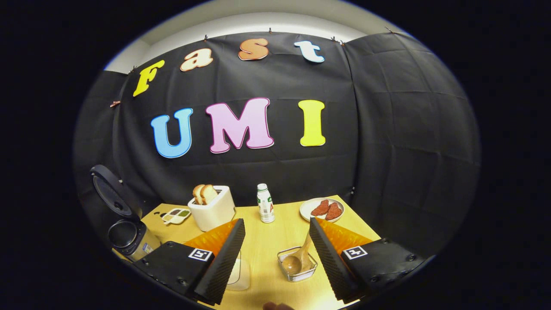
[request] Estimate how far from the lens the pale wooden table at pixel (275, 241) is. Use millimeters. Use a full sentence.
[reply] The distance from the camera to the pale wooden table at pixel (275, 241) is 417 millimeters.
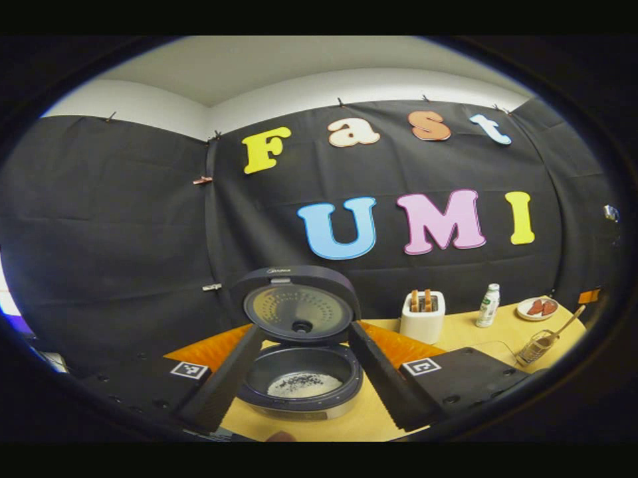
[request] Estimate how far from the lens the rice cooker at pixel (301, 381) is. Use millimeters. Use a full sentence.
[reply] The distance from the camera to the rice cooker at pixel (301, 381) is 373 millimeters.
